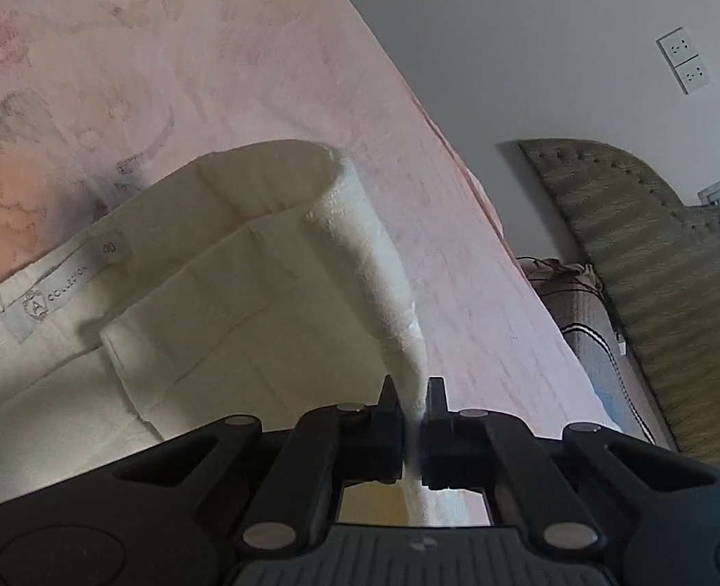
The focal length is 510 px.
Find the depth of the pink bedsheet @ (208, 34). (Unit: m) 0.314 m
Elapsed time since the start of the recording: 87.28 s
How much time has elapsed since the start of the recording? The elapsed time since the start of the recording is 87.28 seconds.
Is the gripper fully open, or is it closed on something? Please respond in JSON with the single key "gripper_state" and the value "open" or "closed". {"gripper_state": "closed"}
What distance is pixel (394, 192) from the camera at, in m? 0.457 m
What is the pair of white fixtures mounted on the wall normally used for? They are electrical sockets, normally used to supply power to plugged-in devices.
Kindly provide the distance between pixel (697, 148) and pixel (213, 384). (Unit: m) 1.507 m
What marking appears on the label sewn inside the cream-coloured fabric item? The label bears a circled letter "A" followed by the word "COLLECTION".
